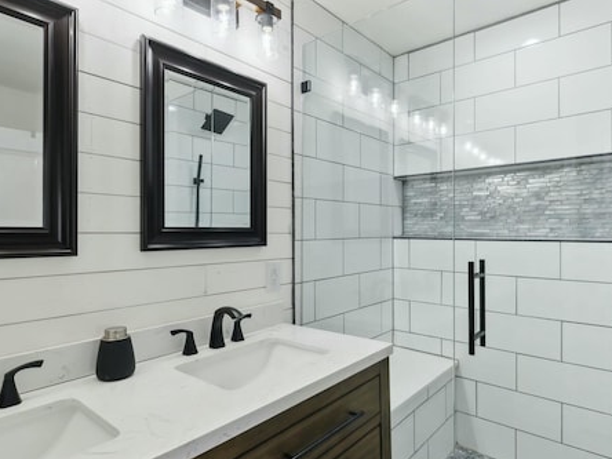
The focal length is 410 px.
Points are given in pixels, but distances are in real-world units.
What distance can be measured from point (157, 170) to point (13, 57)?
497 mm

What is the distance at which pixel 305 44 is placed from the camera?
204cm

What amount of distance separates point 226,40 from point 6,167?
0.96m

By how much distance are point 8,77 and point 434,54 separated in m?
2.01

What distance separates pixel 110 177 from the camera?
4.19ft

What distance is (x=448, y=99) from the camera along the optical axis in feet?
7.23

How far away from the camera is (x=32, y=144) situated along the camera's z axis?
1104 millimetres

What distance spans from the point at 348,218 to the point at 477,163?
73 cm

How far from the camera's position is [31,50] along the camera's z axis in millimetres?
1096

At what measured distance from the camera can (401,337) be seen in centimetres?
246

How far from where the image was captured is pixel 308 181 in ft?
6.74

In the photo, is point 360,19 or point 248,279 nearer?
point 248,279

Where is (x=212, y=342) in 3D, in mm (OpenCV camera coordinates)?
(-336, 404, 1503)

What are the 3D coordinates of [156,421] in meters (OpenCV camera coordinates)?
(-0.33, 0.42, 0.93)

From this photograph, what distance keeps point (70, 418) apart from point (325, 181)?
1.48m

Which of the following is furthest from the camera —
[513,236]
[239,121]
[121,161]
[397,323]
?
[397,323]

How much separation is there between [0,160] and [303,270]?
1308 millimetres

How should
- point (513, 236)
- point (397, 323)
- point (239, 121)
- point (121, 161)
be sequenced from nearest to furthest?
point (121, 161)
point (239, 121)
point (513, 236)
point (397, 323)

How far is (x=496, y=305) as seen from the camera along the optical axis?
2.13m

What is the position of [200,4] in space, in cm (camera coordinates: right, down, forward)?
(-40, -85, 150)

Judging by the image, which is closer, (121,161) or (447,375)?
(121,161)

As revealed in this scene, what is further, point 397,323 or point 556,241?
point 397,323

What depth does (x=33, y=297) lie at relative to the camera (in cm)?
112
